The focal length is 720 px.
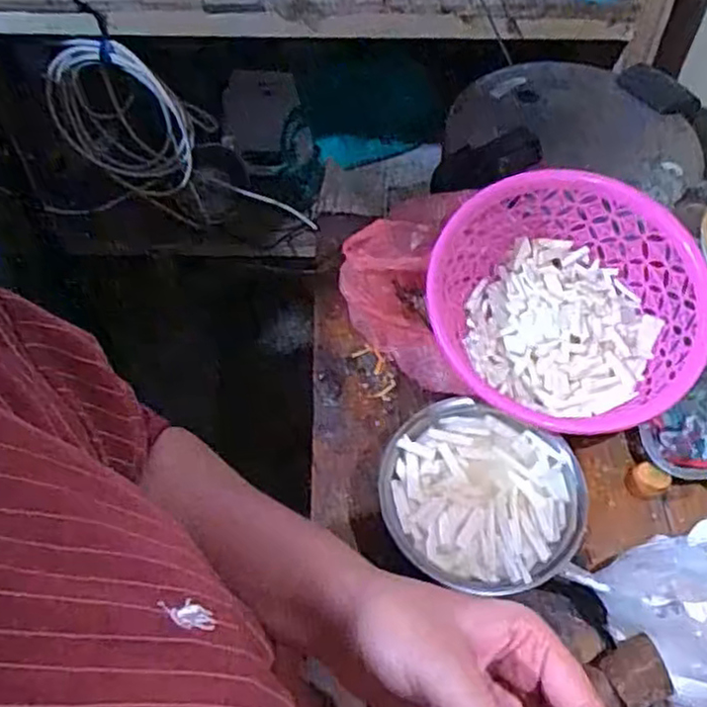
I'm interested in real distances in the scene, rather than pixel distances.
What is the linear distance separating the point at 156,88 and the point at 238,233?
40.9 centimetres

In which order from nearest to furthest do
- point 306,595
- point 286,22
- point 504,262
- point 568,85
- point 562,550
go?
1. point 306,595
2. point 562,550
3. point 504,262
4. point 568,85
5. point 286,22

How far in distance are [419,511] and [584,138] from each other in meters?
0.756

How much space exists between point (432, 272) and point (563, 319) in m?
0.139

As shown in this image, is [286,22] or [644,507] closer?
[644,507]

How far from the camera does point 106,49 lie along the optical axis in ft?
4.392

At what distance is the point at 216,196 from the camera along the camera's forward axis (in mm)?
1683

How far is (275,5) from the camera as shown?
127.3cm

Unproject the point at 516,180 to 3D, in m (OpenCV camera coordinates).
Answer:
(0.162, -0.172, 0.711)

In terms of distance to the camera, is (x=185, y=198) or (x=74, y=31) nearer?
(x=74, y=31)

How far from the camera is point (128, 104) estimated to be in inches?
56.81

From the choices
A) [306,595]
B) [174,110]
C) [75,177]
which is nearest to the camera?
[306,595]

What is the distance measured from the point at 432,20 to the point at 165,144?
59.1 cm

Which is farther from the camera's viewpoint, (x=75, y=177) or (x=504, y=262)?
(x=75, y=177)

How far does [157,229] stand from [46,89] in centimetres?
38.0

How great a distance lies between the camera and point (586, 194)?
0.714 metres

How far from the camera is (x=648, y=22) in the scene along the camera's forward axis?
1.270 m

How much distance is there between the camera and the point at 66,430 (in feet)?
1.090

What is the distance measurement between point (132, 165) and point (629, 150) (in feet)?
3.312

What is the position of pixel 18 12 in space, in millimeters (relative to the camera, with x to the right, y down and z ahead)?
(-593, -605, 1328)

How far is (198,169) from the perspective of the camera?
5.414ft

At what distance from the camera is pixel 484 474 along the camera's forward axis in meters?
0.623

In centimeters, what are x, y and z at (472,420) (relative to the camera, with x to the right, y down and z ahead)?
(10.8, 6.1, 64.9)
